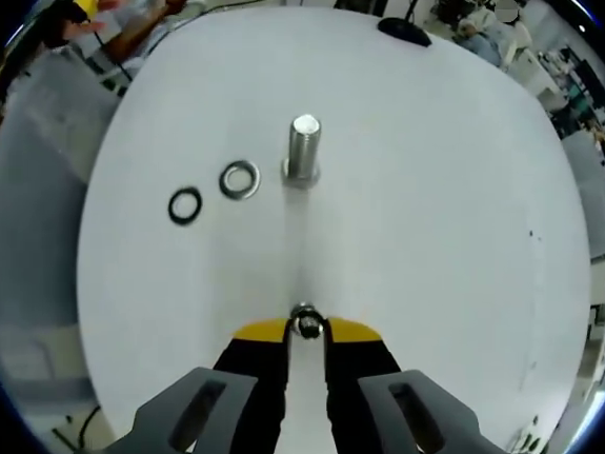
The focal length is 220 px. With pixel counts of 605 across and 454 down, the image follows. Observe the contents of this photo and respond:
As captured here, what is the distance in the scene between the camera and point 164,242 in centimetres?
16.2

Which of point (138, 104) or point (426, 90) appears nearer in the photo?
point (138, 104)

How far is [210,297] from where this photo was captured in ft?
0.51

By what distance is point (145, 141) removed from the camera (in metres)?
0.18

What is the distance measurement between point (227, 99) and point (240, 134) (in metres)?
0.06

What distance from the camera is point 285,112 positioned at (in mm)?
199

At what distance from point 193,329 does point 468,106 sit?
44.1 centimetres

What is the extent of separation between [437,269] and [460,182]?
0.10 meters

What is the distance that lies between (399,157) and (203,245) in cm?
19.4

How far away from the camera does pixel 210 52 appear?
0.23 meters

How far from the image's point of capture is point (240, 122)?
7.62 inches

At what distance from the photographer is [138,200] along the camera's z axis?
6.64 inches

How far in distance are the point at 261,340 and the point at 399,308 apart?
0.416ft

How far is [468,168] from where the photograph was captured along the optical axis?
20.3cm

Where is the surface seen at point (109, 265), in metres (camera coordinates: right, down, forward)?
(-0.183, 0.039, 0.152)

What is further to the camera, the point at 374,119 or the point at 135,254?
the point at 374,119

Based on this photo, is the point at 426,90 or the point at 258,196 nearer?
the point at 258,196

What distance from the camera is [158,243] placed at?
16.1 centimetres

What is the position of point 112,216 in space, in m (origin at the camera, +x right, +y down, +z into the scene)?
(-0.190, -0.009, 0.163)

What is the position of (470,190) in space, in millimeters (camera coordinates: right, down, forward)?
(189, -40, 196)

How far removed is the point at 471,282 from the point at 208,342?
9.66 inches

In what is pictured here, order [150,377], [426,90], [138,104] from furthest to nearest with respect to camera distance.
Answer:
[426,90] → [138,104] → [150,377]

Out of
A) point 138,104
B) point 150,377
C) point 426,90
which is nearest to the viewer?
point 150,377
